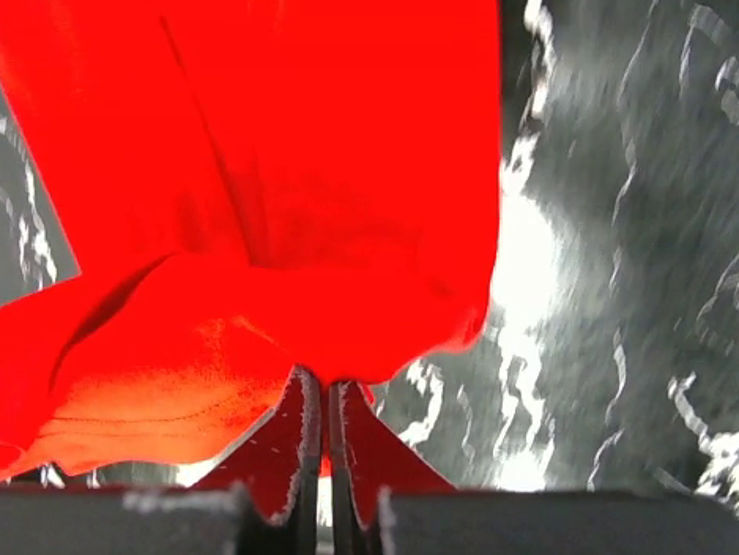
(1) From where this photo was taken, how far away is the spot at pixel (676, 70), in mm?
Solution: 258
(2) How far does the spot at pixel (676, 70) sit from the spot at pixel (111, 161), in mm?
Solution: 259
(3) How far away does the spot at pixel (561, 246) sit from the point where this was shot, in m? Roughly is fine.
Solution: 0.30
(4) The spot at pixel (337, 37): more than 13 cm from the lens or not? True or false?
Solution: true
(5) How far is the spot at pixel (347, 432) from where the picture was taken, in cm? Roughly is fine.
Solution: 10
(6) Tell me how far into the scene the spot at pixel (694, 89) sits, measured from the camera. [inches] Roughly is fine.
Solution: 10
